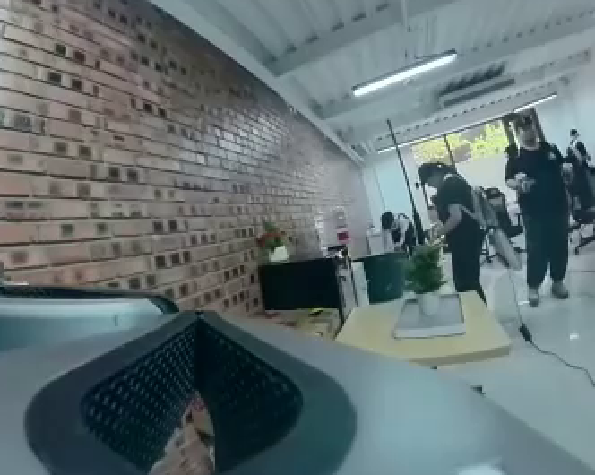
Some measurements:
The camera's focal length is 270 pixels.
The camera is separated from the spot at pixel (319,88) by 3.43 metres.
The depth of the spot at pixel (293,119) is 2.62 metres.
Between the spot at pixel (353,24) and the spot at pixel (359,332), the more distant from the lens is the spot at pixel (353,24).
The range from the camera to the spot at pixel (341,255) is 1.49 metres.
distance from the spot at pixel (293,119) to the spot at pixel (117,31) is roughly 2.05 metres
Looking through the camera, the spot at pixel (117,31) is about 0.72 metres away.
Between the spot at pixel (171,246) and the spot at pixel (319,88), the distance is 3.33 metres.
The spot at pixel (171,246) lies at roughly 0.92 metres from the camera.
